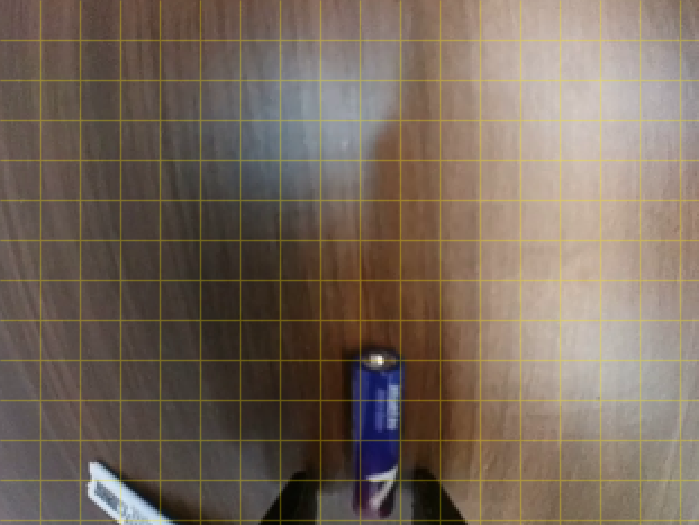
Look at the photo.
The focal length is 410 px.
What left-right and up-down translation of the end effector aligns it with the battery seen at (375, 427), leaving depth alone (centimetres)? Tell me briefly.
0.2 cm to the right and 2.6 cm up, roughly.
